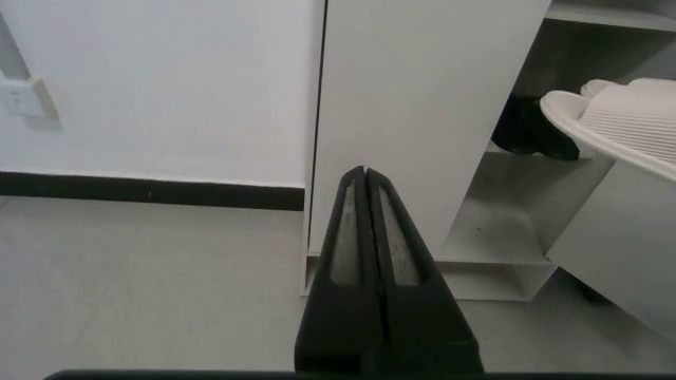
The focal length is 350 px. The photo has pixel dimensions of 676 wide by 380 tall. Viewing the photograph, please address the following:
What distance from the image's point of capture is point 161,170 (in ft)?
3.02

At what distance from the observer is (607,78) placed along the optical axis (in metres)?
0.65

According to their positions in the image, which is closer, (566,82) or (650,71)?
(650,71)

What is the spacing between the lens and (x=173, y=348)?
699mm

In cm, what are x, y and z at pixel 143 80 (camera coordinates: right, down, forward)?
(-43.3, -25.7, 77.3)

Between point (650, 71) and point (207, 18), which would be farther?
point (207, 18)

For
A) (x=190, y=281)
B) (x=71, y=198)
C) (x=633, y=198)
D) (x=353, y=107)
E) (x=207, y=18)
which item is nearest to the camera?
(x=353, y=107)

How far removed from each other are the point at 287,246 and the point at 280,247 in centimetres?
2.0

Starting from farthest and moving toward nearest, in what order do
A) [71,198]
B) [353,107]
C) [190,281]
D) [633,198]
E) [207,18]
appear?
[71,198], [190,281], [207,18], [633,198], [353,107]

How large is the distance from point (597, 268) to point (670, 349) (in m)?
0.36

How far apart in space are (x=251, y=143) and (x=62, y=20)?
44.4 centimetres

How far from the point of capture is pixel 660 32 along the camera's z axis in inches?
21.96

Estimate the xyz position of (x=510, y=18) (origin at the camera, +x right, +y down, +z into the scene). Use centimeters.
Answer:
(22.4, -22.5, 43.6)

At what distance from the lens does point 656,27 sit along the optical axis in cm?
52.7

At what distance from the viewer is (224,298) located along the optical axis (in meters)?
0.79

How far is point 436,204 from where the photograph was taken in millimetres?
631

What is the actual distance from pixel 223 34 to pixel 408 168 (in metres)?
0.48

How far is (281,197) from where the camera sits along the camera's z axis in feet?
3.20

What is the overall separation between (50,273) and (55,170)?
28.5 cm

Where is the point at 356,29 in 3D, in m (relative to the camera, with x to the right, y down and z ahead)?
(0.026, -0.208, 0.432)

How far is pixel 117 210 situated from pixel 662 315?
49.38 inches

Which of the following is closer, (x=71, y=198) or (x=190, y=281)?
(x=190, y=281)

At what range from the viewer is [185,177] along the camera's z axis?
3.066 ft
